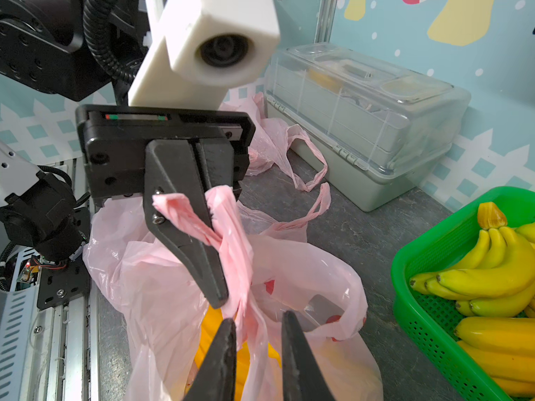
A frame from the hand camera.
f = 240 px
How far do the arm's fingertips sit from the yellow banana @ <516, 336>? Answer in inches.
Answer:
Around 13.8 in, I'd say.
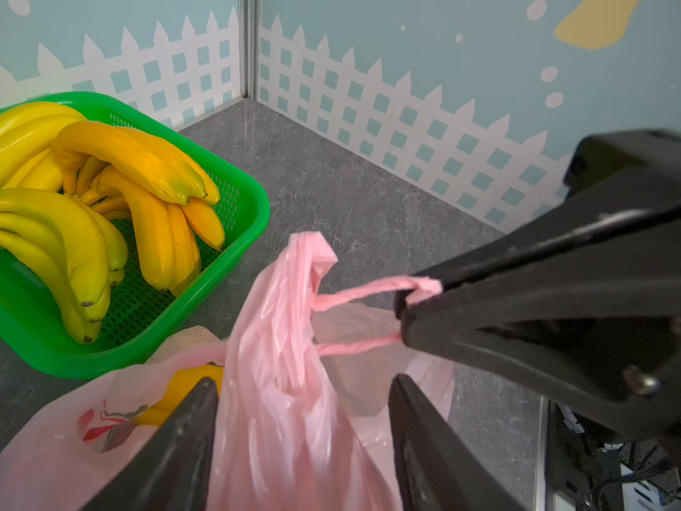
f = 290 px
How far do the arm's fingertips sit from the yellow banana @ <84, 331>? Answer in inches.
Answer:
Around 10.9 in, I'd say.
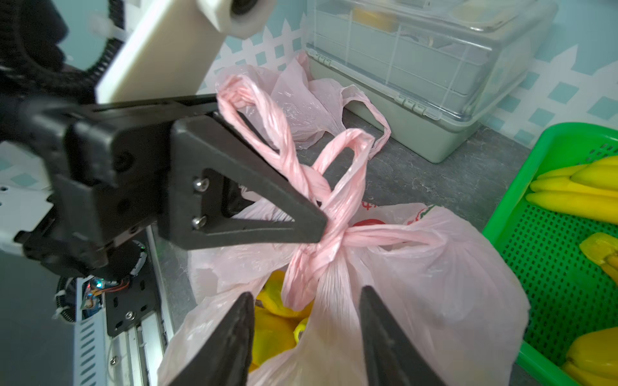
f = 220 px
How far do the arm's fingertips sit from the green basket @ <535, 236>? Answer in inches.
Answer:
Around 17.3 in, I'd say.
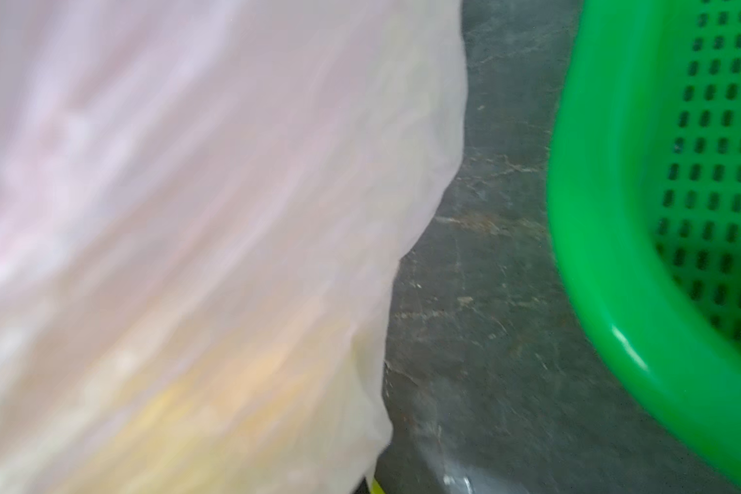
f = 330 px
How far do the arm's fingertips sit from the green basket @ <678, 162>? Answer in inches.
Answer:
Around 7.5 in, I'd say.
